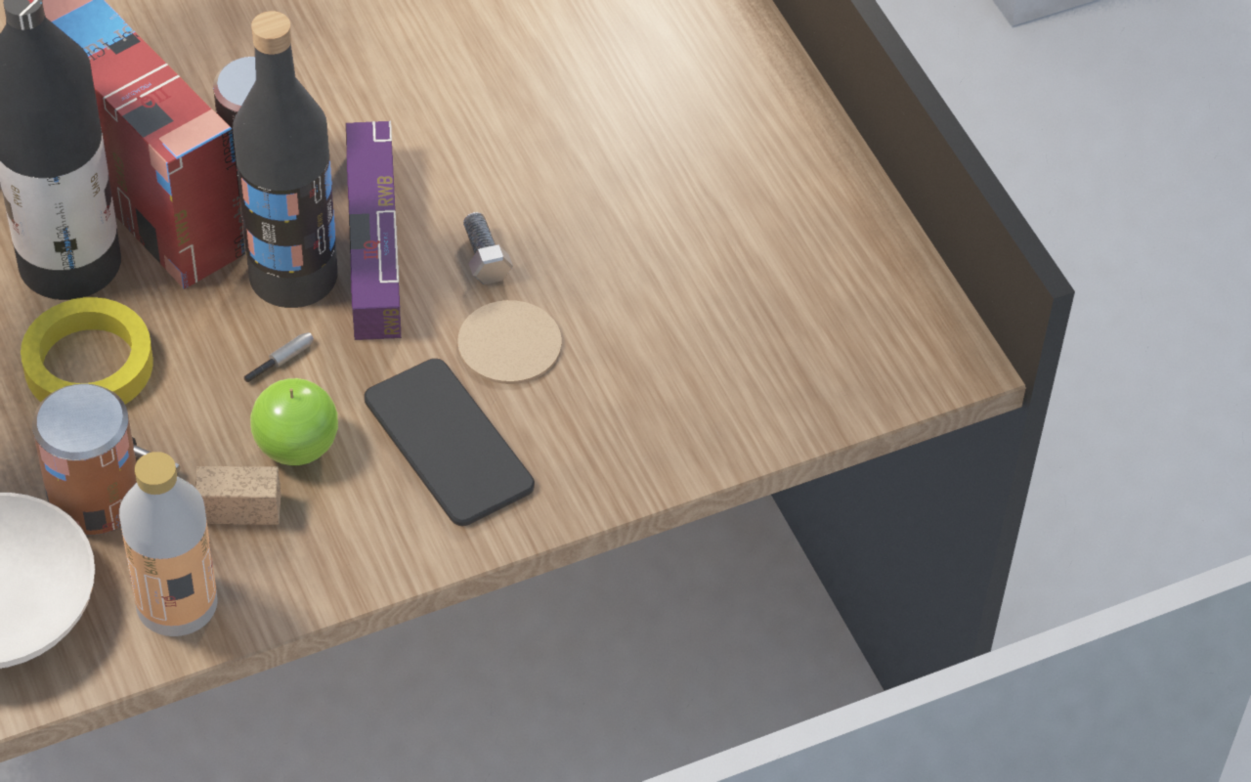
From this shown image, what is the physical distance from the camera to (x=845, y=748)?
2.107m

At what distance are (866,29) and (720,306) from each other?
0.275 m

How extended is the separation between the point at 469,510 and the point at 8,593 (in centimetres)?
36.9

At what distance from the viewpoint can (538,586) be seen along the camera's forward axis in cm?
315.7

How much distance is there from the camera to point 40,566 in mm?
2357

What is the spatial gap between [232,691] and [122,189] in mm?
716

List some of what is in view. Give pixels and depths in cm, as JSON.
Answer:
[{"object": "box", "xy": [158, 147], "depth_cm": 242.5}]

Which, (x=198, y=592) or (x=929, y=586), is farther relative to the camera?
(x=929, y=586)

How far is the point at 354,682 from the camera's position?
307.7 centimetres

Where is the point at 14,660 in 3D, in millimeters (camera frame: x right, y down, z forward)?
(-464, 204, 2263)

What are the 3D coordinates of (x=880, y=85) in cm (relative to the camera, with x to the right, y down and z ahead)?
(22.2, -26.6, 259.7)

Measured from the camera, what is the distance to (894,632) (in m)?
3.004

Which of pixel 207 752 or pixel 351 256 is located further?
pixel 207 752

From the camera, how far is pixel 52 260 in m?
2.489

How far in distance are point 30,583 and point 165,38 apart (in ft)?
1.980

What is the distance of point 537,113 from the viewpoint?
8.788ft

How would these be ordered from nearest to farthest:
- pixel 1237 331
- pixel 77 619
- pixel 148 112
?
pixel 77 619 < pixel 148 112 < pixel 1237 331

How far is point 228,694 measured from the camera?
3064 millimetres
